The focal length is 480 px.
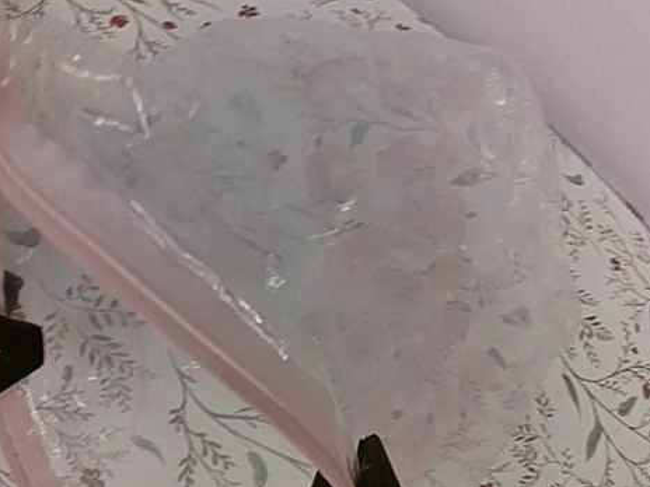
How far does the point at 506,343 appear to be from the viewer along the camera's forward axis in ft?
1.000

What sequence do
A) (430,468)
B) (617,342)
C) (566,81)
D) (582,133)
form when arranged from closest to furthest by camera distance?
(430,468) → (617,342) → (566,81) → (582,133)

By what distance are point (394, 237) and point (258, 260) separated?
3.38 inches

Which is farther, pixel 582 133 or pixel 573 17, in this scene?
pixel 582 133

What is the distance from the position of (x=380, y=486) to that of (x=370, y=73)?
11.88 inches

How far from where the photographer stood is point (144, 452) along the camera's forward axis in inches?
9.56

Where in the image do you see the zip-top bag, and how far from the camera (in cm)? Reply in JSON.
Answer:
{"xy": [318, 198], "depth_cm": 28.2}

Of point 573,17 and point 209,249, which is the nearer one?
point 209,249

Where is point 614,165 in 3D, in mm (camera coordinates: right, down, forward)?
(302, -77, 431)

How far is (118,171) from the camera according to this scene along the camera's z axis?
0.242m

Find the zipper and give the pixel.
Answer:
[150,295]

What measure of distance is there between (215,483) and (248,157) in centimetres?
19.2

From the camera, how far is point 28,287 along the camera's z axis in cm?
25.0

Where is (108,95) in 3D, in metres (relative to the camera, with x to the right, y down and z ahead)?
(-0.131, -0.086, 0.257)

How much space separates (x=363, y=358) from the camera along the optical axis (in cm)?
26.2

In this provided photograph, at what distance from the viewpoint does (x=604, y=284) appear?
0.382 meters

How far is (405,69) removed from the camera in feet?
1.113

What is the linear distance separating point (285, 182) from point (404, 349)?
0.393ft

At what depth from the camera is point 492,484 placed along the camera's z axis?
0.293 meters
